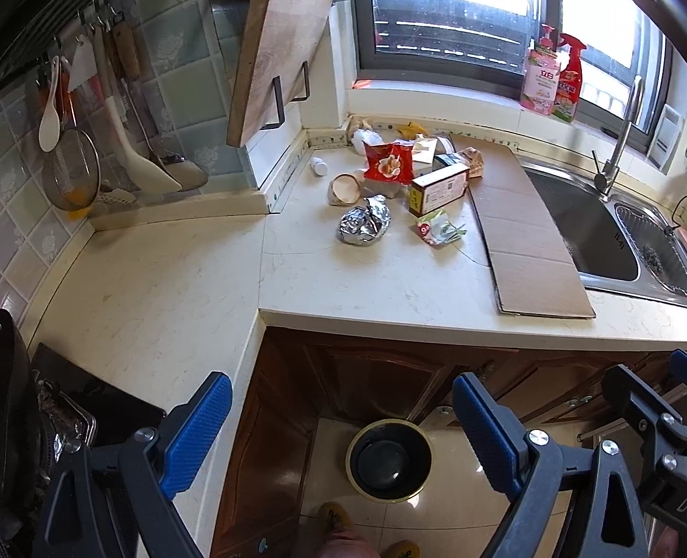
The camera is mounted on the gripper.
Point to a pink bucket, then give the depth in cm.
I don't see any pink bucket in this image.
Find the counter. Give the pixel, then the depth in cm.
[161, 284], 37.8 cm
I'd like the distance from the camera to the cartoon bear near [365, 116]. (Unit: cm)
There isn't a cartoon bear in this view.
From this vantage point, how far off is the surface at [106, 189] (cm)?
Maybe 36.5 cm.
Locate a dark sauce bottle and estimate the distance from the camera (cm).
I can't answer that: there isn't a dark sauce bottle in the photo.
